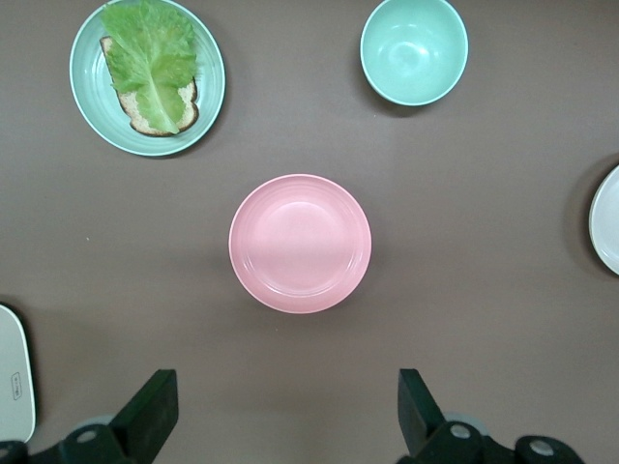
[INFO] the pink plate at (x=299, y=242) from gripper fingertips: 0.39 m
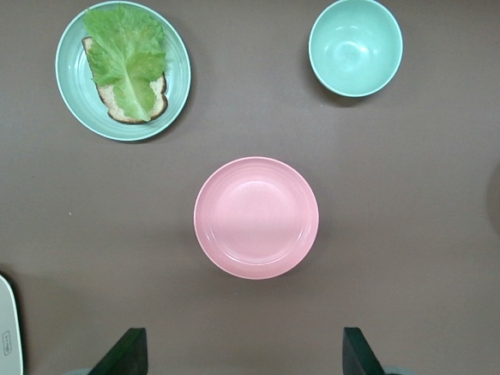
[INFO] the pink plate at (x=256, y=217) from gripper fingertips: 0.39 m
